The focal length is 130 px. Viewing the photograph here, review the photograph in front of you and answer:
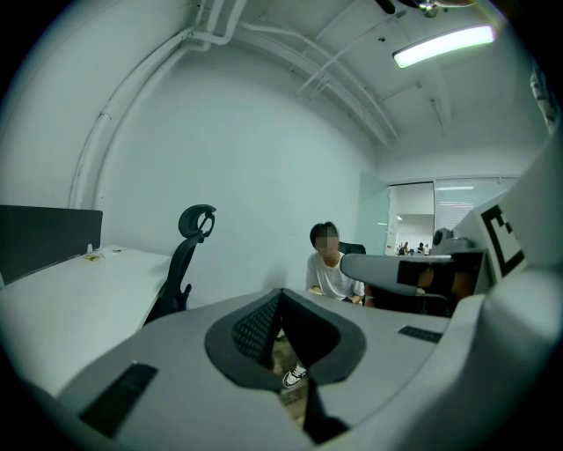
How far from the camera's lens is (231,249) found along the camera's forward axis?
1.142 m

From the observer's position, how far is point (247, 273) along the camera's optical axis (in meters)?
1.234

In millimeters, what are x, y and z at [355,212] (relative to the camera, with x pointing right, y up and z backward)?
(1237, 216, -2028)

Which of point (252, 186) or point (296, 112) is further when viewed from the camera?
point (296, 112)

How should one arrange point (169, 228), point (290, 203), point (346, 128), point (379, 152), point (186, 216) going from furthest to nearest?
point (379, 152)
point (346, 128)
point (290, 203)
point (169, 228)
point (186, 216)

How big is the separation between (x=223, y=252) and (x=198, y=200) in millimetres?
490

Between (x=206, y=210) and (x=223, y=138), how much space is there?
0.853 metres

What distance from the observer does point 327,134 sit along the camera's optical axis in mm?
1658

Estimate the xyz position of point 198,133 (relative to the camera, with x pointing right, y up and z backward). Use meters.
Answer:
(-0.701, 0.785, -0.889)

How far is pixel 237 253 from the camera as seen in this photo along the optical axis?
117.4 centimetres

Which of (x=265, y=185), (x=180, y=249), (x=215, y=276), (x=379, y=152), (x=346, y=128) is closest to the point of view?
(x=180, y=249)

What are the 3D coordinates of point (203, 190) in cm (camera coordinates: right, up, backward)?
(-63.2, 28.7, -98.1)

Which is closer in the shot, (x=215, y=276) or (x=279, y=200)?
(x=215, y=276)

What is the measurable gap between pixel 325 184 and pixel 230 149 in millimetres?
1207

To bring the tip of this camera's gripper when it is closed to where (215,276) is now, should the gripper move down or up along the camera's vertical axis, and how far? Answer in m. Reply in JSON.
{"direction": "down", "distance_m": 0.396}

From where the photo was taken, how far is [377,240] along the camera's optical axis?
2344 mm

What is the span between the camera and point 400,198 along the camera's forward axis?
111.93 inches

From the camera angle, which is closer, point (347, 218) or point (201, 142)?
point (201, 142)

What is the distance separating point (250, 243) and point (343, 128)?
7.708 feet

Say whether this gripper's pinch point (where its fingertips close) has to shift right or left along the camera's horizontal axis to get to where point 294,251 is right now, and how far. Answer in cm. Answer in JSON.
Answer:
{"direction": "right", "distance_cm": 14.3}

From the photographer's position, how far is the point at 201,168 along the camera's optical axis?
0.952 meters

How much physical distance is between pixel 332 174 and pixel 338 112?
4.234 feet

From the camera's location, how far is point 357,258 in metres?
0.123

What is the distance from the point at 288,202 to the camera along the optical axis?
140.9 cm

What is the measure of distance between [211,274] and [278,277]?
2.303 feet

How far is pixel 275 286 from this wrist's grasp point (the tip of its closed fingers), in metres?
1.446

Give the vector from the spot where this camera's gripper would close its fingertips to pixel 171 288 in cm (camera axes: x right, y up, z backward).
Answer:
(-43.2, -19.1, -29.4)
